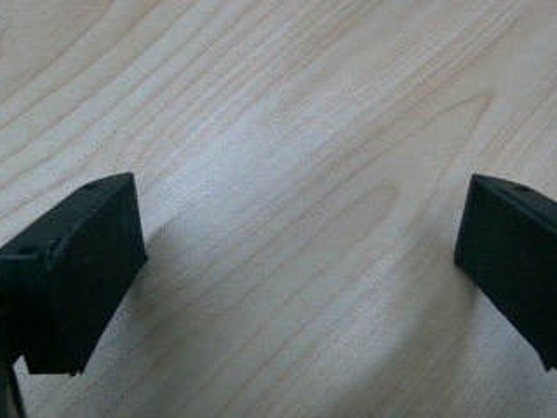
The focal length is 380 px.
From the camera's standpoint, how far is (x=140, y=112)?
0.386ft

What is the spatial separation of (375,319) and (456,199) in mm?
43

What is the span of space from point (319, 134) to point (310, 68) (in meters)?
0.026

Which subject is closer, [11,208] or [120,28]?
[11,208]

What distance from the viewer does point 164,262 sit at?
0.100 metres

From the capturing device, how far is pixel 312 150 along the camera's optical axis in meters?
0.113

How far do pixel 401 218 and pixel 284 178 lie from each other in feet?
0.114

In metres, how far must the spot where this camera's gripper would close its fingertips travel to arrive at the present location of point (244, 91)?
0.039

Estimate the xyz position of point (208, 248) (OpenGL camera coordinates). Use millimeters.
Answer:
(-19, -10, -101)

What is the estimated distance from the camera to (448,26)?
133 mm

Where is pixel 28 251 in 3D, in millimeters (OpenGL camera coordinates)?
(-36, -6, -54)

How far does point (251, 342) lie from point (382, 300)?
0.114 feet

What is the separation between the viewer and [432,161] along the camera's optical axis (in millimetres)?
112

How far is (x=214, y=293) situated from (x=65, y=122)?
0.072 meters

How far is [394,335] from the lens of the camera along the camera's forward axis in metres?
0.093

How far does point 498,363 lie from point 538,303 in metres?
0.037

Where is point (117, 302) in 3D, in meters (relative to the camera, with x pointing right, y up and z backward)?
(-0.032, -0.018, -0.074)

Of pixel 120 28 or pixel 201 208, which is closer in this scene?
pixel 201 208

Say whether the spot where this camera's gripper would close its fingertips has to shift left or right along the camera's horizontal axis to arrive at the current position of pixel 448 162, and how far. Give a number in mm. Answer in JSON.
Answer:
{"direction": "right", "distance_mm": 46}

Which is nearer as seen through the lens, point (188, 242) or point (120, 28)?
point (188, 242)

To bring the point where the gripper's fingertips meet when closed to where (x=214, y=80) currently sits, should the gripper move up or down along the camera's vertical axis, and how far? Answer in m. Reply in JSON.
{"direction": "up", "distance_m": 0.037}

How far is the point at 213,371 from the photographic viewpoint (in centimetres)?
9.0

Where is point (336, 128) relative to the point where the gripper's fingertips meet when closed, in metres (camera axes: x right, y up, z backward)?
(0.014, 0.020, -0.009)

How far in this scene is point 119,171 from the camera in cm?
11.0

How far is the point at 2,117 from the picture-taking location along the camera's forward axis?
0.116 metres
